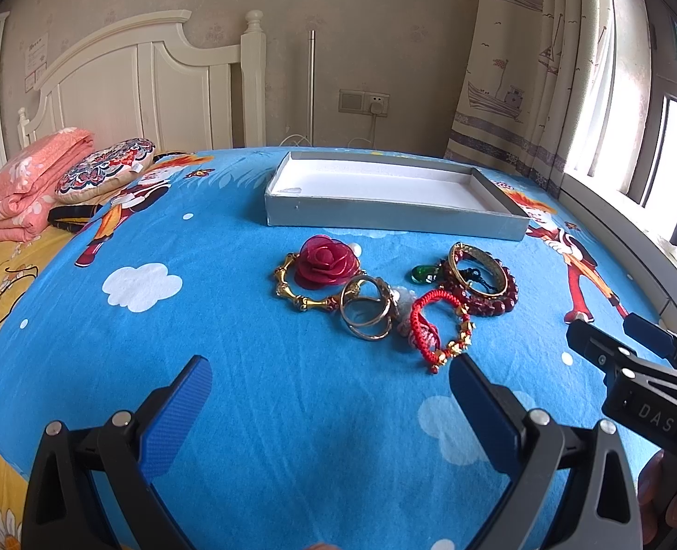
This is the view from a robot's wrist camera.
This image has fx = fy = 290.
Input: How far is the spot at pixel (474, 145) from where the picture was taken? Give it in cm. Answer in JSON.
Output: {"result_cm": 67.2}
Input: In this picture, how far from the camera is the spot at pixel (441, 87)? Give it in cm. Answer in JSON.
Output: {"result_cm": 83.5}
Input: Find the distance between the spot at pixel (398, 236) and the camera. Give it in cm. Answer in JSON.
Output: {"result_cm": 27.8}
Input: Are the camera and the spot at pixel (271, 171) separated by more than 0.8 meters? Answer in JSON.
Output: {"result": false}
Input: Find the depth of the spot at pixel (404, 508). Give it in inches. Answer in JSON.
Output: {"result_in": 3.9}
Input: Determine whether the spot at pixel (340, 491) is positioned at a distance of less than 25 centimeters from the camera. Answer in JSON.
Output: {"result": true}
